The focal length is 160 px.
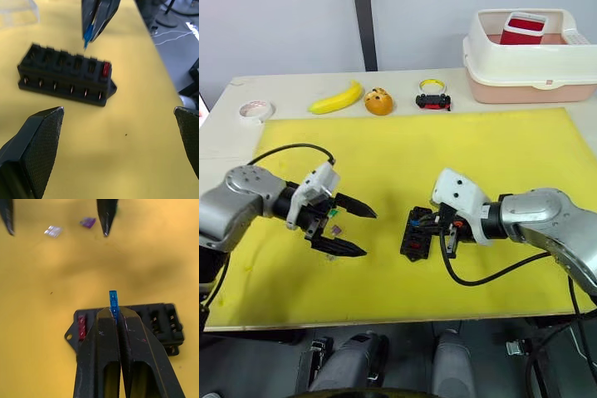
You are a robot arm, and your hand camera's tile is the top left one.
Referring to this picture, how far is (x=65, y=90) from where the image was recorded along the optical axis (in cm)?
17.2

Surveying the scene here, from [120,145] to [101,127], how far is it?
0.025 m

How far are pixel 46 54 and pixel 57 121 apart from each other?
0.103 metres

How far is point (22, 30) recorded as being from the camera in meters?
0.222

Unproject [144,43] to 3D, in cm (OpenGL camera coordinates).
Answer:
(7.6, 9.6, -27.4)

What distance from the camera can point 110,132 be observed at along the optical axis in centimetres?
16.2

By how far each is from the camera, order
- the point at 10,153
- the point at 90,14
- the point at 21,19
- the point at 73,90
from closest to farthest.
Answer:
1. the point at 10,153
2. the point at 90,14
3. the point at 73,90
4. the point at 21,19

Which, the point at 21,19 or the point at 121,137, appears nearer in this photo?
the point at 121,137

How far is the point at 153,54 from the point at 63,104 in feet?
0.564

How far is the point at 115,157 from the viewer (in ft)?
0.480

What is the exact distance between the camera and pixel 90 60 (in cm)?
17.2

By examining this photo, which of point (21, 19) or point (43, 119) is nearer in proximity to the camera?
point (43, 119)

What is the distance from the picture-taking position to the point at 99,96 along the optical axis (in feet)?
0.559

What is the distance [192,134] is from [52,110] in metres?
0.075

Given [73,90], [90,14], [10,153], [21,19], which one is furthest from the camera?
[21,19]

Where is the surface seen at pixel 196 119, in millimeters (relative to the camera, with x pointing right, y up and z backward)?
(48, -10, -79)

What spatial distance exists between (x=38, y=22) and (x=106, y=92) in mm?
159

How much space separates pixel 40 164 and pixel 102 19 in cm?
11.5

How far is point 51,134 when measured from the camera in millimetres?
83

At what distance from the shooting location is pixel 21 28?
22.4cm

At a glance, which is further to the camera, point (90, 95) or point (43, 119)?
point (90, 95)

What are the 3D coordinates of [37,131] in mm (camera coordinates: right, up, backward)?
(-25, -13, -68)

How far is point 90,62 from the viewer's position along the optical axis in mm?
172
